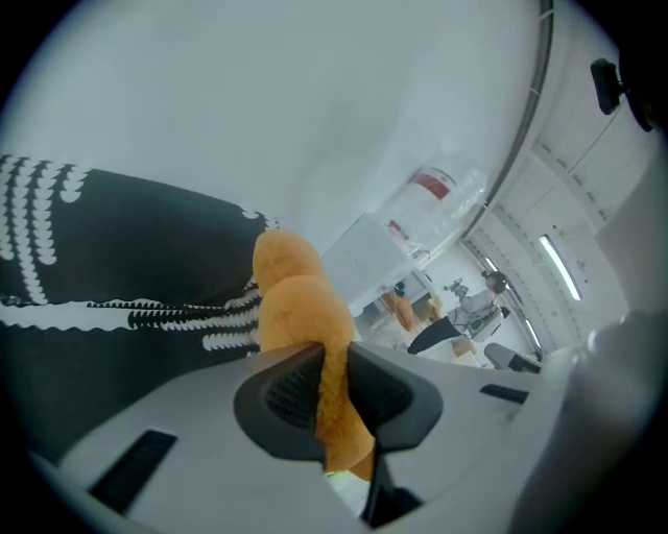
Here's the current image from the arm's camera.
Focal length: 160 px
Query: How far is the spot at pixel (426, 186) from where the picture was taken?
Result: 21.6 in.
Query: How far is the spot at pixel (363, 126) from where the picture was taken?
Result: 13.6 in.
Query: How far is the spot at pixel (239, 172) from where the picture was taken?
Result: 11.7 in.
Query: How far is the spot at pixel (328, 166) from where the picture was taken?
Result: 15.9 in.
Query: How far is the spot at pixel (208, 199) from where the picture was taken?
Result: 10.9 in.
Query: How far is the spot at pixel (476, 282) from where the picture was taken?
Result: 159.1 in.
